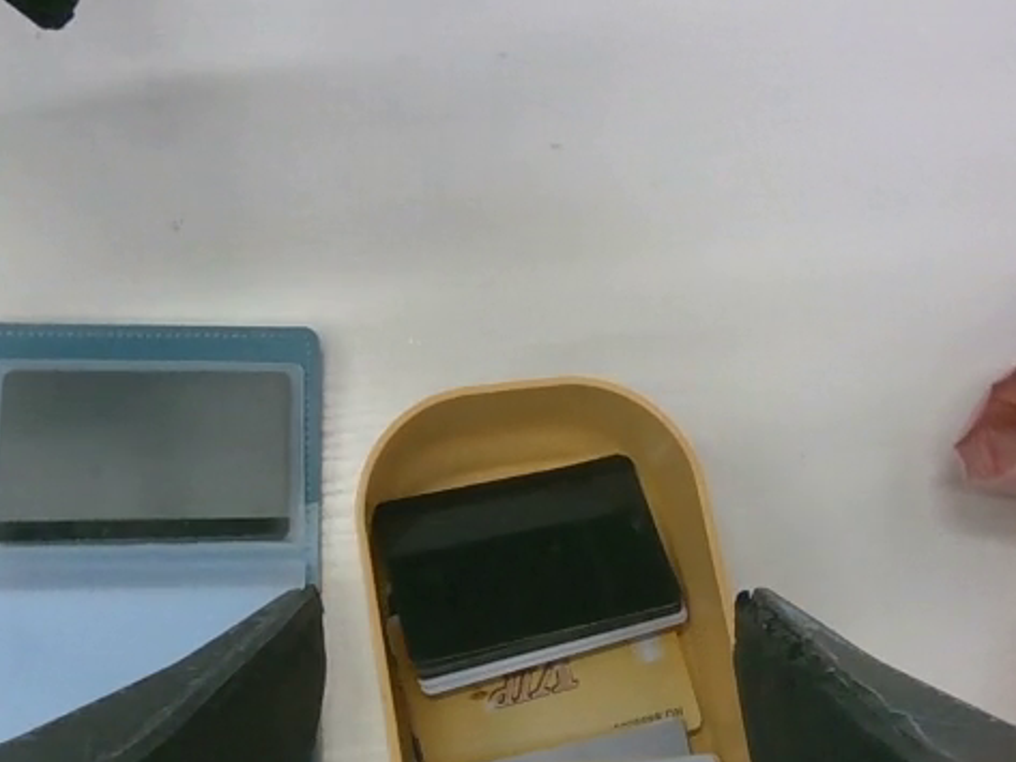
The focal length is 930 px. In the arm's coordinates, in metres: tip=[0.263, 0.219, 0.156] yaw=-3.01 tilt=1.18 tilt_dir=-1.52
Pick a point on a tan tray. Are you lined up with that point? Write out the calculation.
Tan tray: pixel (512, 428)
Where the gripper would land if it went straight down: (452, 680)
Gap right in the image: about 0.016 m
Gap up in the image: about 0.078 m
Image right, in the arm's axes = (cos(yaw), sin(yaw)) = (cos(-3.01), sin(-3.01)) = (-0.991, -0.131)
Image up, in the arm's axes = (-sin(yaw), cos(yaw)) = (0.131, -0.991)
Move = gap right * image right + gap up * image up = 0.016 * (-0.991, -0.131) + 0.078 * (0.131, -0.991) = (-0.006, -0.079) m
Target = tip + move = (0.263, 0.219) + (-0.006, -0.079) = (0.257, 0.140) m
Distance to move = sqrt((-0.006)^2 + (-0.079)^2) = 0.079 m
Lined up (within 0.02 m)? 0.079 >= 0.02, so no
